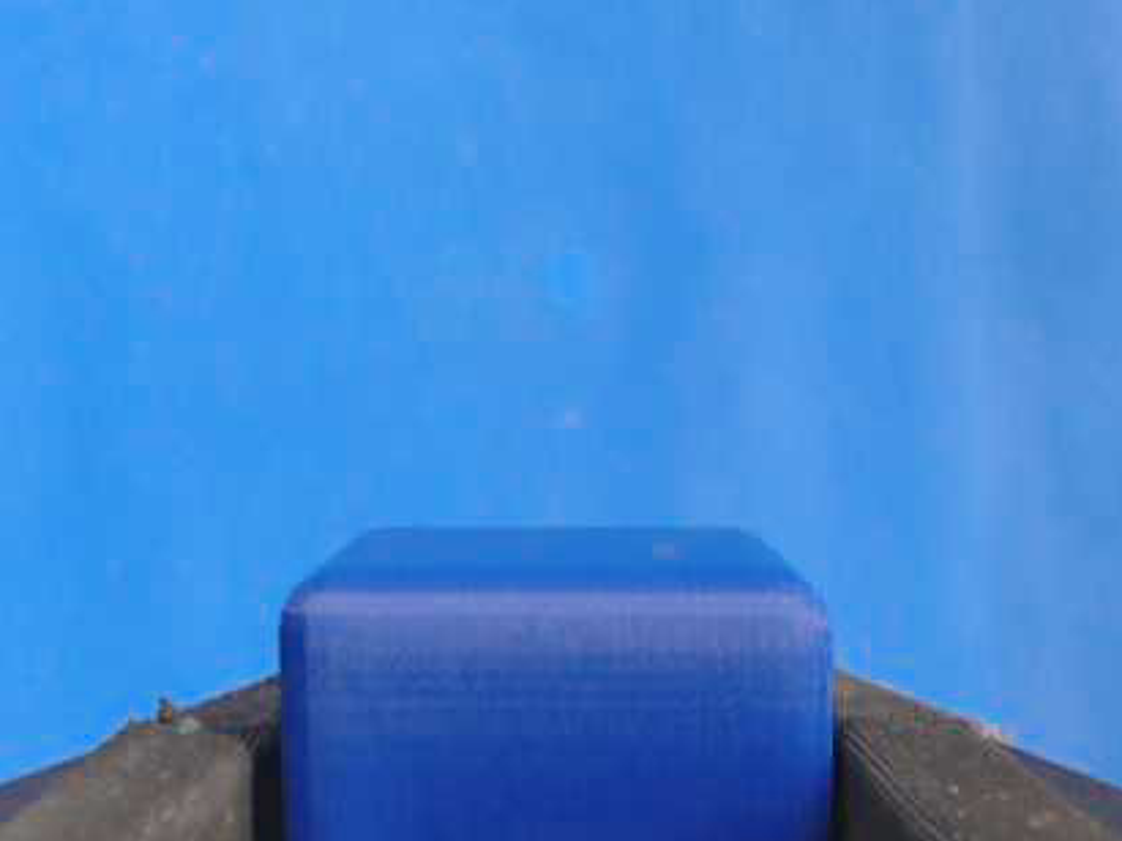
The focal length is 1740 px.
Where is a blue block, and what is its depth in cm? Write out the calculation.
Position in the image: (558, 795)
Opposite edges: (285, 801), (831, 801)
Size in the image = 831 − 285 = 546 px
Physical size ≈ 4.0 cm
Distance = focal length × physical size ÷ size in the image = 1740 × 4.0 ÷ 546 = 12.7 cm
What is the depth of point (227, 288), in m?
0.358
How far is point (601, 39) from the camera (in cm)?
35.5
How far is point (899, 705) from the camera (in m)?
0.144
